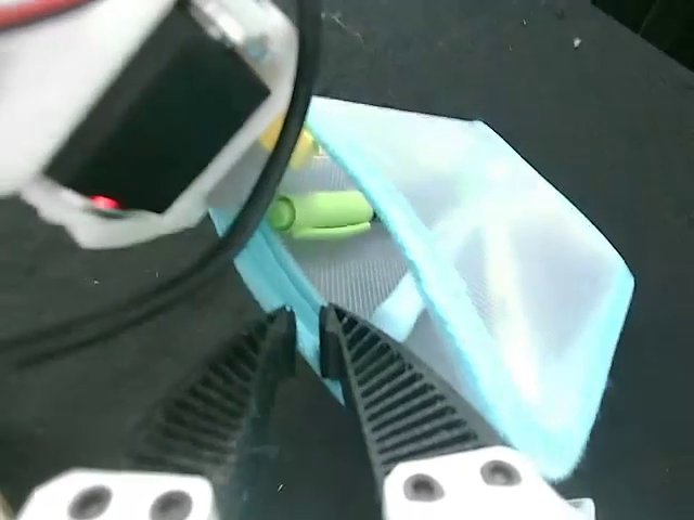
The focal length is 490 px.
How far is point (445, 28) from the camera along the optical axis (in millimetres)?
355

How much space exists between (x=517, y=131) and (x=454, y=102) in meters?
0.04

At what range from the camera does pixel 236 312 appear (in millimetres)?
235

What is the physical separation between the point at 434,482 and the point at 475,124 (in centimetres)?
27.0

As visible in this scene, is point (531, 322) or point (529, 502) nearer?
point (529, 502)

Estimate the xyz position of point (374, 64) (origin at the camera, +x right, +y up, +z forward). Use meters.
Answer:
(0.023, 0.128, 0.328)

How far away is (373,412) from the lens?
0.10 metres

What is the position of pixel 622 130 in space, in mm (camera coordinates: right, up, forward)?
(185, 82, 322)

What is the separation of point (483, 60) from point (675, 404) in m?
0.24

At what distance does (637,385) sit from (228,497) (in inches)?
9.07

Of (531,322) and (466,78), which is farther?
(466,78)

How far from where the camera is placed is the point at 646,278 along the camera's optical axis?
10.60 inches

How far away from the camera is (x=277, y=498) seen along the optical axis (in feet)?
0.65

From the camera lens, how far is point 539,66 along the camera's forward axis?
34.5 centimetres

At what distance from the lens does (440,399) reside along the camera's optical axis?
0.315 ft

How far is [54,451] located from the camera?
0.20m
